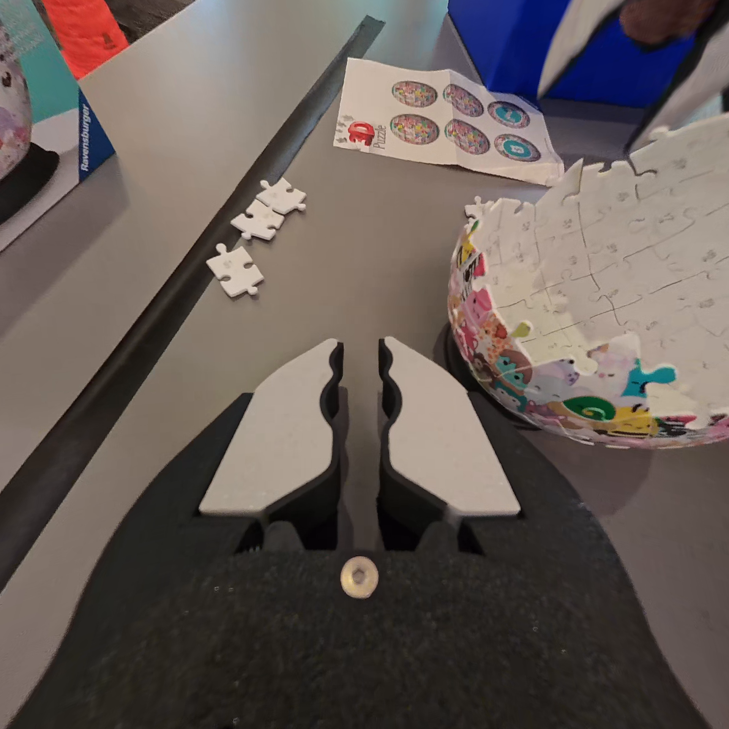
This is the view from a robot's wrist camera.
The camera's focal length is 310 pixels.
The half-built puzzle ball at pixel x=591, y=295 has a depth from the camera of 184 mm.
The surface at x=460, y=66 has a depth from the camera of 342 mm.
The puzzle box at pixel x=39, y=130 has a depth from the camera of 171 mm.
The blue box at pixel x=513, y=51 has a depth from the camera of 296 mm.
